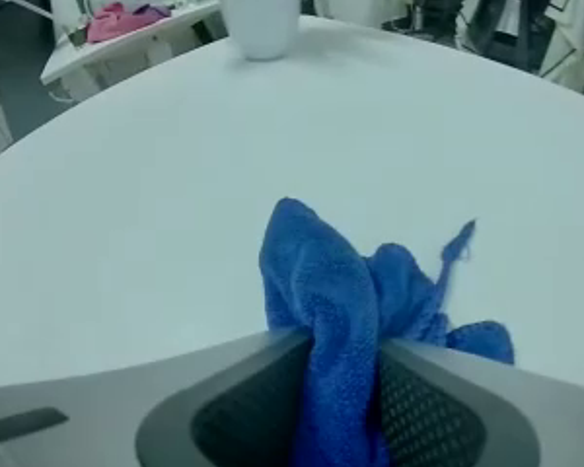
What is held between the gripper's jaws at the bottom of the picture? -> A cloth
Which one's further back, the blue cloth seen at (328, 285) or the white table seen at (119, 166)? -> the white table
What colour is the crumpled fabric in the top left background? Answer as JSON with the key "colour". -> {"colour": "pink"}
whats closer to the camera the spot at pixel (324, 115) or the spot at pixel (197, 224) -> the spot at pixel (197, 224)
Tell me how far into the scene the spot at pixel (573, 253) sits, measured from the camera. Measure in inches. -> 4.4 in
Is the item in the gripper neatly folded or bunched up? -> It is bunched up.
